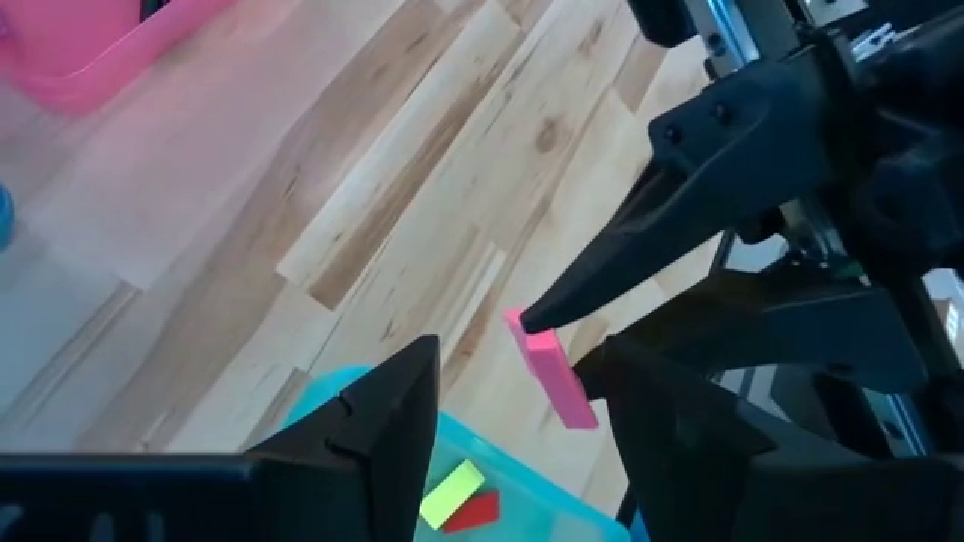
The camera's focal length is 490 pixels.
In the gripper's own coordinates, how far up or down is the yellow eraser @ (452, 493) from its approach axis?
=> 20.3 centimeters down.
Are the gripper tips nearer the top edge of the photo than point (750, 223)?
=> No.
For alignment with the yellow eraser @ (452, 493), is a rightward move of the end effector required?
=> No.
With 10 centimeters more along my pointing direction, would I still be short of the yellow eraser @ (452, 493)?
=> Yes.
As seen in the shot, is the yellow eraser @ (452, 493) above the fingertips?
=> No.
